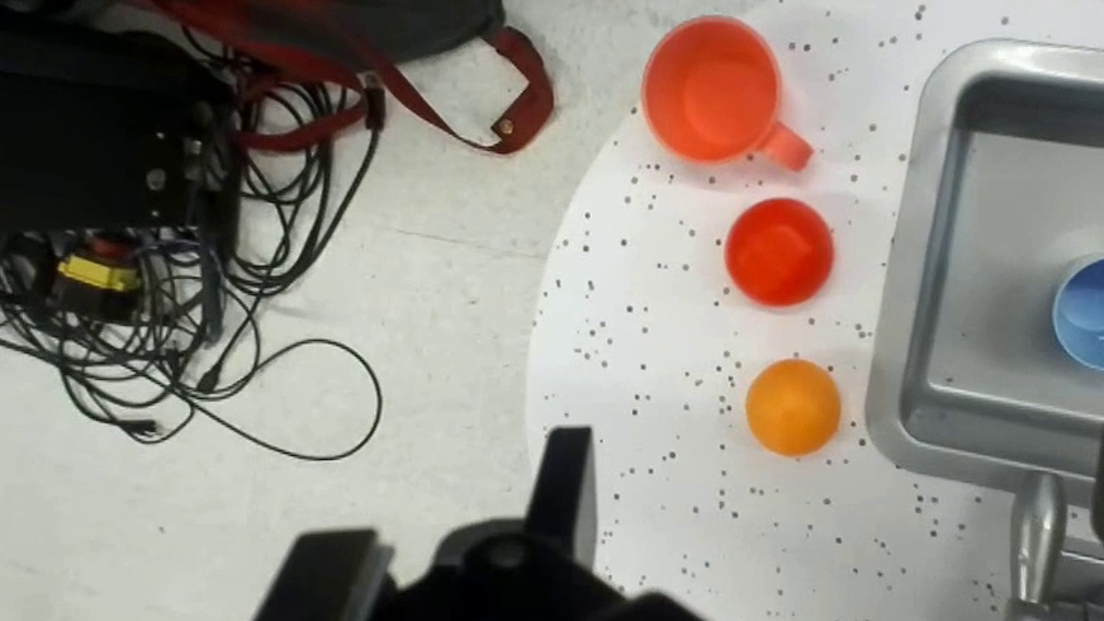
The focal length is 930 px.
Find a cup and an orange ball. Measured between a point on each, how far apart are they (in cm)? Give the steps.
Cup: pixel (711, 91), depth: about 38.5 cm
Orange ball: pixel (792, 407), depth: about 39.4 cm
Gap across the image: about 13.6 cm
Depth gap = 39.4 - 38.5 = 0.9 cm
Total distance = sqrt(gap across the image^2 + depth gap^2) = sqrt(13.6^2 + 0.9^2) = 13.6 cm
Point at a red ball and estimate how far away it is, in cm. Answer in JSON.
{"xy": [780, 252], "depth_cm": 39.4}
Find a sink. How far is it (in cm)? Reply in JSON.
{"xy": [917, 278], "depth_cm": 40.4}
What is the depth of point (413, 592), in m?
0.115
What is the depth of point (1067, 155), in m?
0.436
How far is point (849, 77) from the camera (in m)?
0.400
